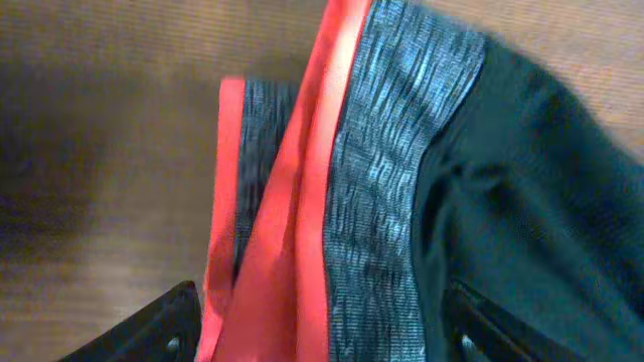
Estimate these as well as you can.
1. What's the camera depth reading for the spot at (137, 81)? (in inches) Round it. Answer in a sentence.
The camera is separated from the spot at (137, 81) by 5 in.
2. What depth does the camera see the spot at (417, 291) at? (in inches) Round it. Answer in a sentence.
The spot at (417, 291) sits 5 in from the camera.
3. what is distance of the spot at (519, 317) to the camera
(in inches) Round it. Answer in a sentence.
As far as I can tell, the spot at (519, 317) is 6 in from the camera.
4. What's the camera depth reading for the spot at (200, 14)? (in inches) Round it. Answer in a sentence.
Looking through the camera, the spot at (200, 14) is about 6 in away.
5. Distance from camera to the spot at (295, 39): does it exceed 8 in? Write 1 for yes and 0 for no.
0
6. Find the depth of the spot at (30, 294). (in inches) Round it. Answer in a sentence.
The spot at (30, 294) appears at a camera distance of 5 in.
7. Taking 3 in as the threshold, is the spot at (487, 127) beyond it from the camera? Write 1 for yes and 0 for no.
1
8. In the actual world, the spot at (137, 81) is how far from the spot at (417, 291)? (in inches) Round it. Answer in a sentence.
Between the spot at (137, 81) and the spot at (417, 291), the distance is 6 in.
